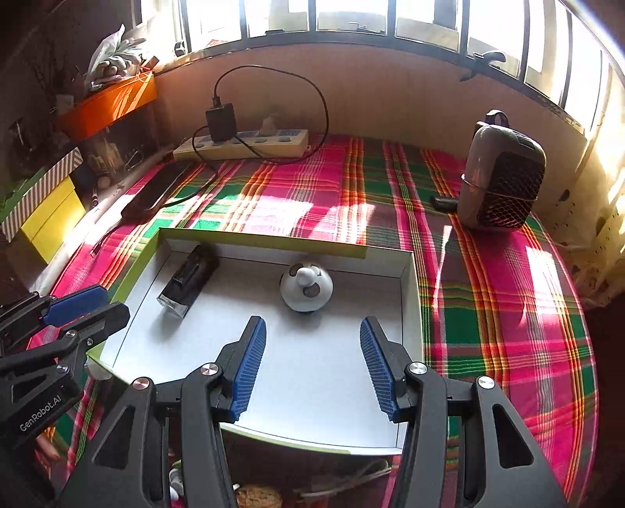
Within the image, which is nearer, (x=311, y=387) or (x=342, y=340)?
(x=311, y=387)

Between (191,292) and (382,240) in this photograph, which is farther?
(382,240)

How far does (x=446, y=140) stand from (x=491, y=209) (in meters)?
0.258

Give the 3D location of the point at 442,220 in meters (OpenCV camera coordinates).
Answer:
(0.162, -0.051, 0.261)

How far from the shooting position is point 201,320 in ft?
0.601

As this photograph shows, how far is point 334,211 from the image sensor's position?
0.882 feet

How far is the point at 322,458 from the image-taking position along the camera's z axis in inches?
4.58

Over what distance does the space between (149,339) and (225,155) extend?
1.065ft

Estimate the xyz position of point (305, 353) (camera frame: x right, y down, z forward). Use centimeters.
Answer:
(-0.4, 6.6, 16.6)

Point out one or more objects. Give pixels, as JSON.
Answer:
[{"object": "black charger cable", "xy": [326, 112]}]

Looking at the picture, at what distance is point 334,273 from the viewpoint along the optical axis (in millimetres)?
209

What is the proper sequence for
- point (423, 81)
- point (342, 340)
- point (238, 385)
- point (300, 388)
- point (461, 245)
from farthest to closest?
1. point (423, 81)
2. point (461, 245)
3. point (342, 340)
4. point (300, 388)
5. point (238, 385)

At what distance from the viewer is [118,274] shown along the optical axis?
0.219m

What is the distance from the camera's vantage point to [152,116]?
1.324ft

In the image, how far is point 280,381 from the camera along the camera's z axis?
153 mm

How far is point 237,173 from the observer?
0.336 meters

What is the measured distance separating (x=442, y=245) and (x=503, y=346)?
127 mm
